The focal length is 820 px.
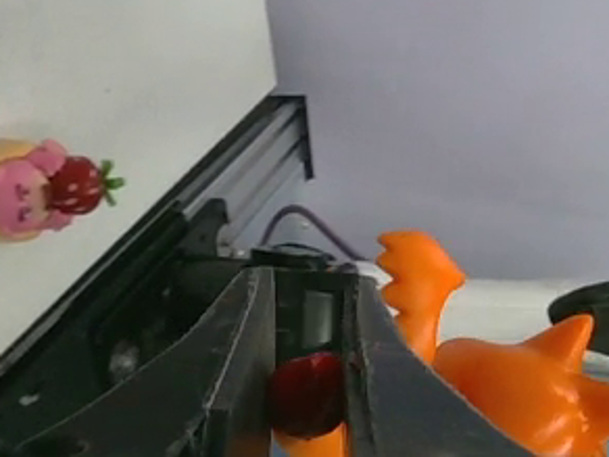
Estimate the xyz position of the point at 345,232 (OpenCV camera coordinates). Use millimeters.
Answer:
(45, 4, 893)

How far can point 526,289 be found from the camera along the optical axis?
56.1 cm

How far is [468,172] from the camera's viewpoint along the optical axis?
2.660 ft

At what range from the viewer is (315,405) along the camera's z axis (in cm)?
12.1

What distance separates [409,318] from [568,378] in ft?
0.115

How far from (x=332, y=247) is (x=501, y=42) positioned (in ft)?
0.965

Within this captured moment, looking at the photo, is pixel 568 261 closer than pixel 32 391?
No

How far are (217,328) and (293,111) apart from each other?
725 mm

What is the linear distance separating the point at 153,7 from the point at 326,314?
0.793 ft

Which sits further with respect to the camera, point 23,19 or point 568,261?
point 568,261

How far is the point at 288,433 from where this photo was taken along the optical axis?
4.95 inches

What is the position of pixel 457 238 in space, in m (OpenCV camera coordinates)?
(0.160, 0.010, 0.852)

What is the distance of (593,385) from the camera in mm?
165

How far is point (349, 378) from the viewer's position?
96 millimetres

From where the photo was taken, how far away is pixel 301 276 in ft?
1.786

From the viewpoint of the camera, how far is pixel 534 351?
6.58 inches

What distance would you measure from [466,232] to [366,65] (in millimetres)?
202

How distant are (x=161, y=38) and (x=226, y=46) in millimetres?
104

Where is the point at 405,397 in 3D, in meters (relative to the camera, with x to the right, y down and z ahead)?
(0.011, 0.018, 0.089)

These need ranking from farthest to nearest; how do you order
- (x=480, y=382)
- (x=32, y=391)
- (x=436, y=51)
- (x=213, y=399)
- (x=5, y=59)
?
(x=436, y=51), (x=32, y=391), (x=5, y=59), (x=480, y=382), (x=213, y=399)

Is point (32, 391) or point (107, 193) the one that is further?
point (32, 391)

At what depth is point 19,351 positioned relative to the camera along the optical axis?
463 mm

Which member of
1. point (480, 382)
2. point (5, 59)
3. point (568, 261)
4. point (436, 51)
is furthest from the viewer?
point (568, 261)
